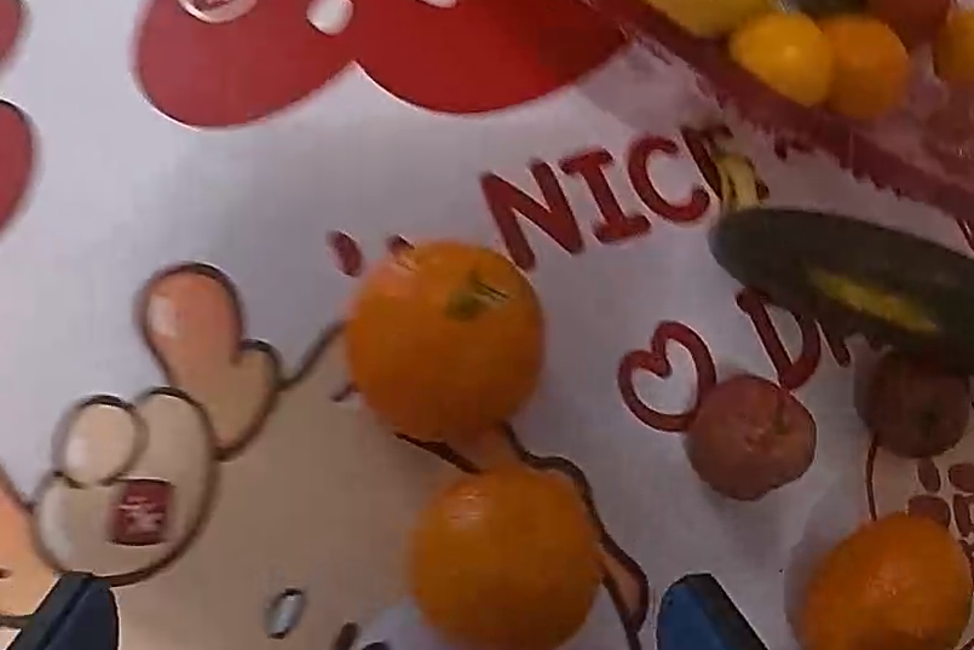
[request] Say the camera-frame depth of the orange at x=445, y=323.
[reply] Around 14.8 cm
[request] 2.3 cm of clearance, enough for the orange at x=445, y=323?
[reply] No
